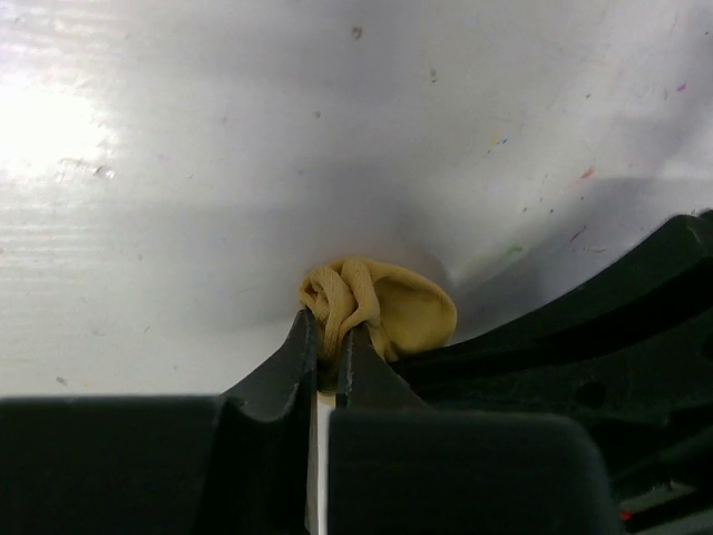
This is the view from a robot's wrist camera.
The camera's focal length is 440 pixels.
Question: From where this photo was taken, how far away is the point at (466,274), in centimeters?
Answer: 17.4 cm

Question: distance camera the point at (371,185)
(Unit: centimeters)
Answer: 13.9 cm

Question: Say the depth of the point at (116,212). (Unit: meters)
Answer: 0.120 m

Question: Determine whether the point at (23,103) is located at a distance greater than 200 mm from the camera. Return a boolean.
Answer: false

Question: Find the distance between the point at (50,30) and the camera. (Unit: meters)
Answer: 0.094 m

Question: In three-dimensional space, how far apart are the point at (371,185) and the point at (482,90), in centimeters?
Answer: 4.4 cm

